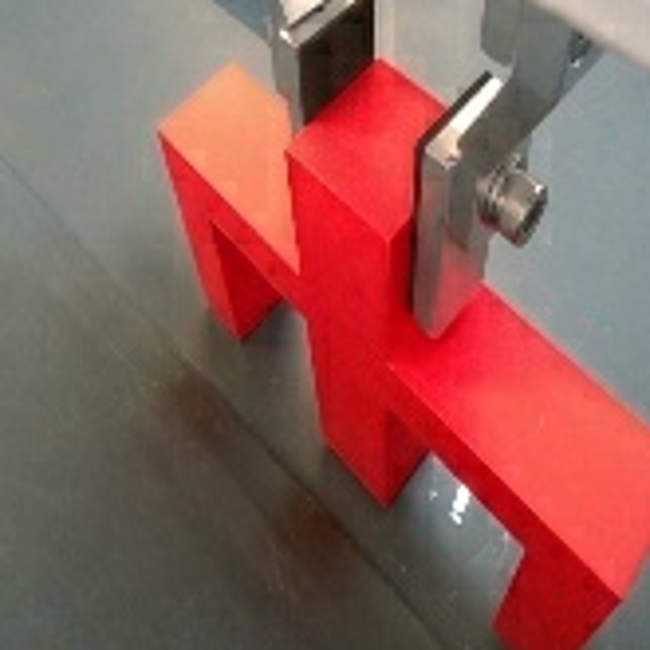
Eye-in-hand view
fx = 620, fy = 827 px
depth of pixel 600,309: 0.235 m
pixel 80,104 observed depth: 0.295 m
closest between pixel 33,242 and pixel 147,423: Pixel 147,423
range to pixel 388,76: 0.153 m
closer one (pixel 502,360, pixel 423,514): Pixel 502,360
pixel 33,242 distance from pixel 502,360: 0.174 m
